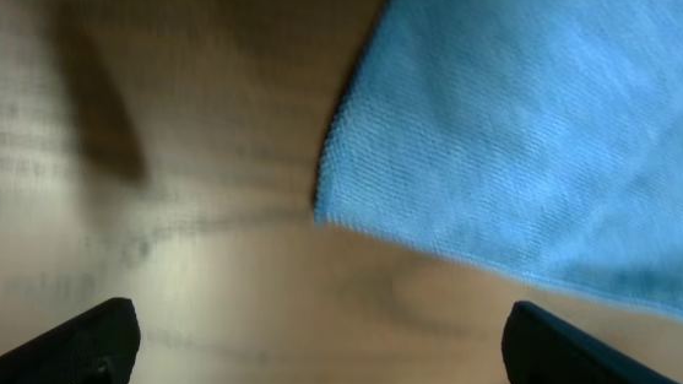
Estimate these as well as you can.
(1) left/right distance from the fingertips to the cloth @ (x=514, y=158)
Measure in cm. Roughly is fine. Leave out the unit. Count right as positive.
Solution: 8
(2) Quick one: in the hand's frame, is the cloth @ (x=514, y=158) up or down from the tool line, and how far in cm? Roughly is fine. Leave out the unit. Use signs: + is down.
Solution: -1
(3) Along the approach axis only, how far from the fingertips to the cloth @ (x=514, y=158) in cm? Roughly is fine. Leave out the unit.
Solution: 8
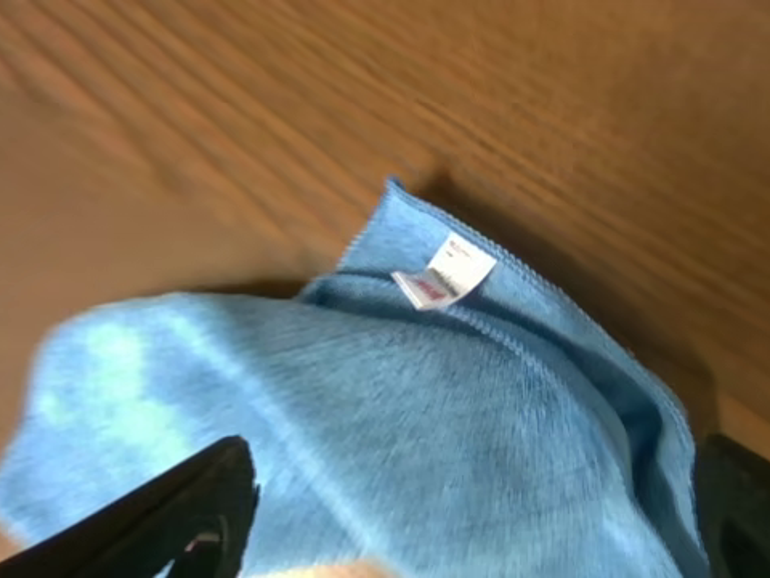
(4) Along the approach axis only, how far from the fingertips to the cloth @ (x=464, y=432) in cm? Roughly is fine. Leave out the unit.
Solution: 8
